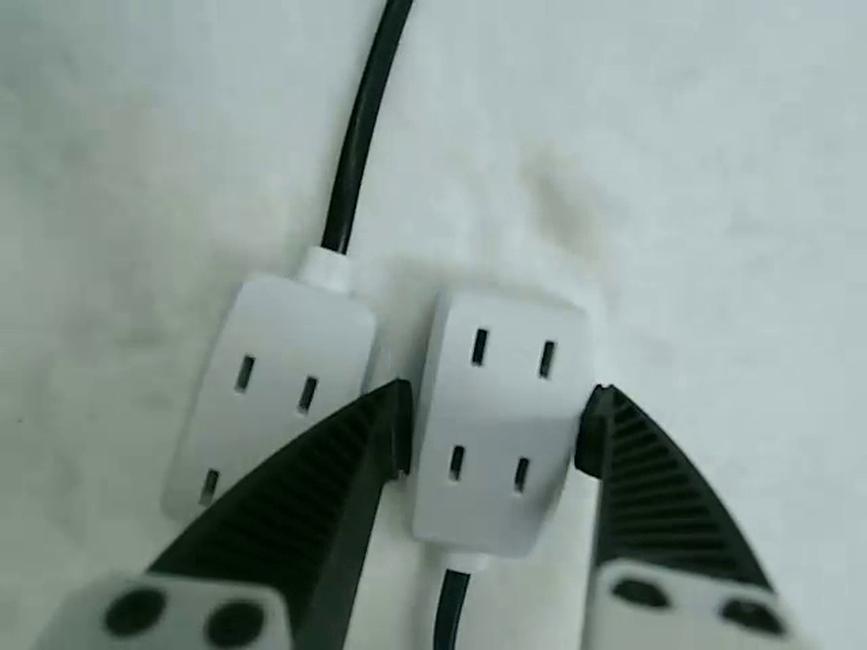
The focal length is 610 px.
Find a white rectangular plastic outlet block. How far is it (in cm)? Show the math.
Pixel: (507, 382)
Opposite edges: (476, 552), (522, 300)
Size in pixels = sqrt((522 - 476)^2 + (552 - 300)^2) = 256 px
True size ≈ 4.7 cm
Depth = focal length * true size / size in pixels = 610 * 4.7 / 256 = 11.2 cm
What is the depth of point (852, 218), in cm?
11.9
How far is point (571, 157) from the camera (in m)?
0.118
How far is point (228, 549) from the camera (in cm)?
8.4
